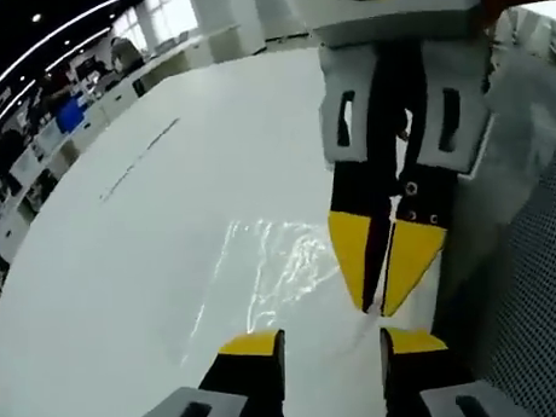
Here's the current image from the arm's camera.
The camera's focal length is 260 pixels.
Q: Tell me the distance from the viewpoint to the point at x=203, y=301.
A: 25.2cm.
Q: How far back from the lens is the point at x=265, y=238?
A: 30.4cm.
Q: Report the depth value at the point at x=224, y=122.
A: 63.8cm.
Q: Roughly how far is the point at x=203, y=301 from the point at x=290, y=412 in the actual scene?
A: 14.2cm.
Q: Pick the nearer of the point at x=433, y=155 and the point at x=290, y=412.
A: The point at x=433, y=155.
